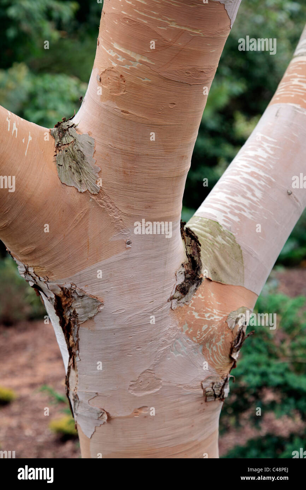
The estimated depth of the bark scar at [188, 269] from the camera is 0.88 metres.
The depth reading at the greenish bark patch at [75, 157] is 0.78 metres.
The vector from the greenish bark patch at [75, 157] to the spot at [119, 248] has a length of 0.12 metres.
